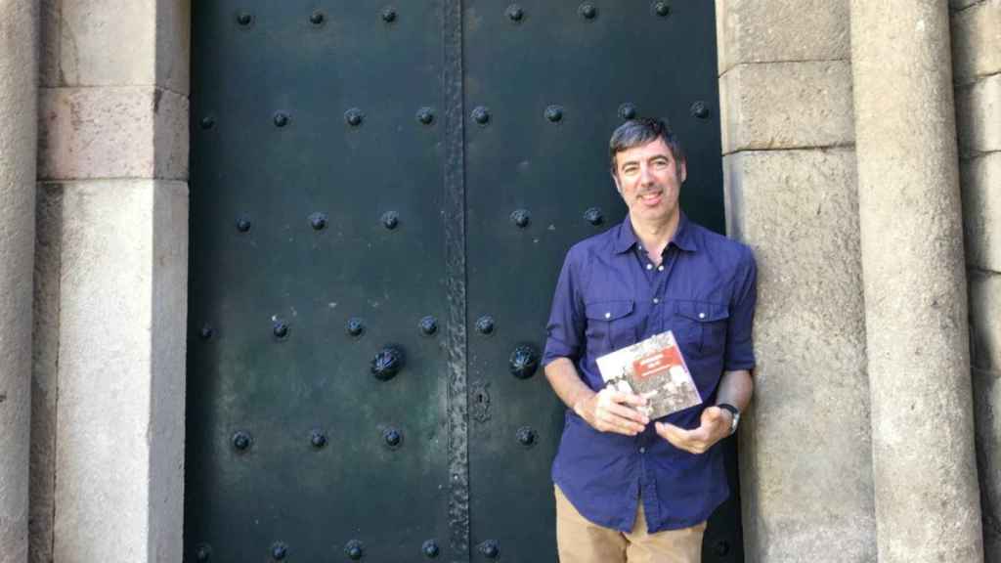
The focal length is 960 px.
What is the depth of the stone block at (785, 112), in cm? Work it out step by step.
Opposite edges: (720, 107), (852, 107)
Actual span ~ 33.0 cm
Span in the image = 852 - 720 = 132 px
Distance from the camera = focal length * actual span / span in the image = 960 * 33.0 / 132 = 240.0 cm
